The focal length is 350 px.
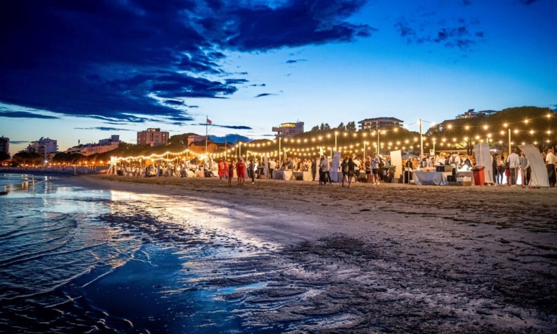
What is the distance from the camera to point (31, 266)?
3.95 meters

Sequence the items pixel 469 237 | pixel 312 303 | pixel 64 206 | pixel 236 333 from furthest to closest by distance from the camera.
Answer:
pixel 64 206 > pixel 469 237 > pixel 312 303 > pixel 236 333

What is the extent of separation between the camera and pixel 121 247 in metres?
4.91

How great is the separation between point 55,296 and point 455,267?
382cm

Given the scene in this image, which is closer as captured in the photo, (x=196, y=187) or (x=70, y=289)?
(x=70, y=289)

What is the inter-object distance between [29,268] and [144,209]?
5.72m

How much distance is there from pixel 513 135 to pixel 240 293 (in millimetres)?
49168

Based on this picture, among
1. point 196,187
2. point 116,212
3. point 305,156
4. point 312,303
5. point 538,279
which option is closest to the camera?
point 312,303

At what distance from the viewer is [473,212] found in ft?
26.5

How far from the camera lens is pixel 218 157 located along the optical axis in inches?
2698

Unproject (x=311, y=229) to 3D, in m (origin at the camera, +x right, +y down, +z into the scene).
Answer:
(0.57, 1.09, 6.17)

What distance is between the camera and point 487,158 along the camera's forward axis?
19.7 m

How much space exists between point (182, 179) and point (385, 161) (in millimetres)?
21401

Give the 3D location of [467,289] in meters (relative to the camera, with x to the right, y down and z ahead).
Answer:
(1.60, 1.04, 3.00)

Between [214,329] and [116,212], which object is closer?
[214,329]

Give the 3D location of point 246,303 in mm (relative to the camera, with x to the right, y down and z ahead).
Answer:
(-253, 1063, 2746)

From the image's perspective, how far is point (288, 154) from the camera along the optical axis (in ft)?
238

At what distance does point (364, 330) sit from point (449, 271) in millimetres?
1782

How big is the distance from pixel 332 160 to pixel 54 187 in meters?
18.7

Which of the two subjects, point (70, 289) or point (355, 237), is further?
point (355, 237)

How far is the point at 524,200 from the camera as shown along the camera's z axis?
35.8 ft

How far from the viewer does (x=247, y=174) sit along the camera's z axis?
35.2 metres

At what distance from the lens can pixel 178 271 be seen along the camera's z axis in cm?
368
